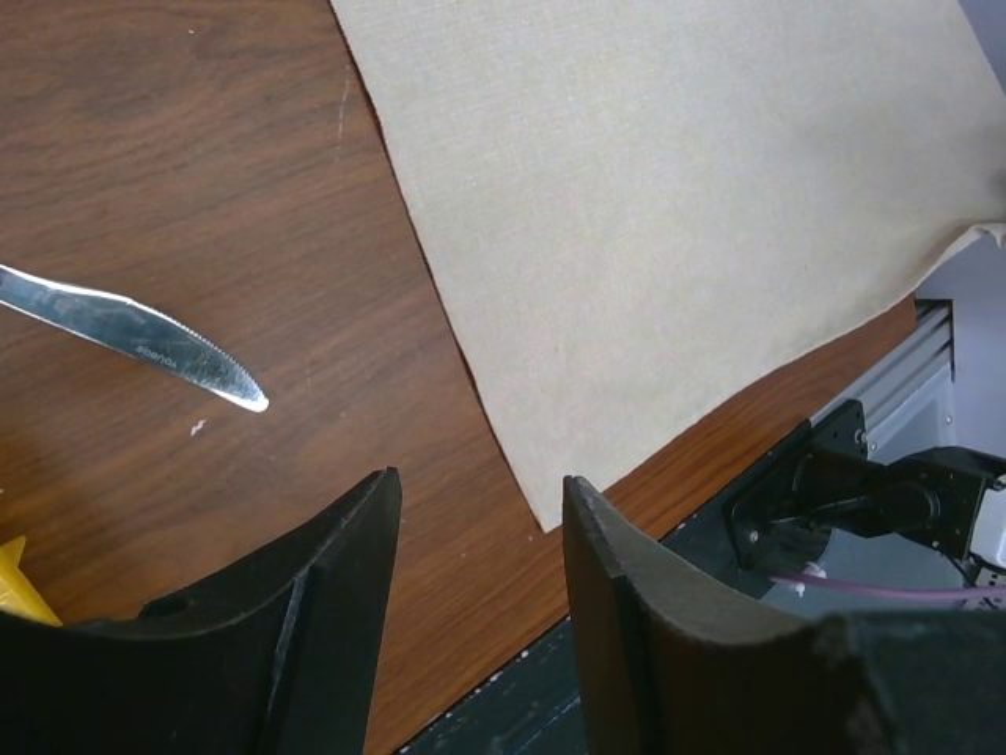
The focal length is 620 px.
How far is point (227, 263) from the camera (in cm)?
27.3
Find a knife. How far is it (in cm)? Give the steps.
Position in the image: (113, 321)
Edges: (126, 353), (146, 307)
Span in pixels = √((146 − 126)² + (353 − 307)²) = 50 px
Physical span ≈ 2.1 cm
Depth = focal length × physical span ÷ span in pixels = 620 × 2.1 ÷ 50 = 26.0 cm
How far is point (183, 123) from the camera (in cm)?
25.5
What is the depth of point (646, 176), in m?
0.401
